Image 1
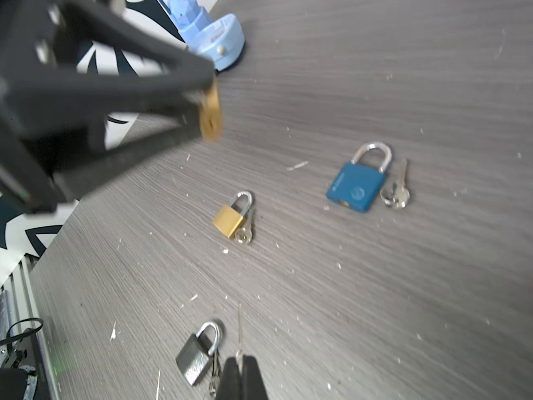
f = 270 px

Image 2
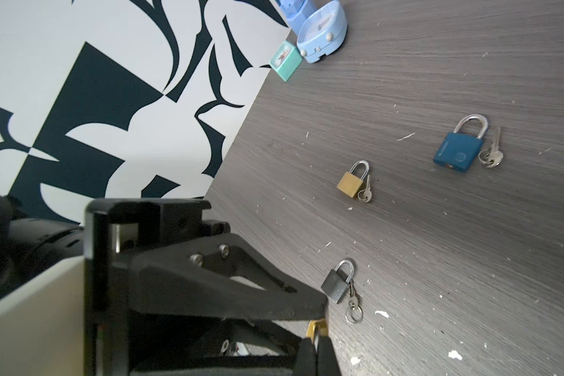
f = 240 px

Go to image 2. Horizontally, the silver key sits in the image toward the right.
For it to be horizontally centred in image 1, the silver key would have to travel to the left.
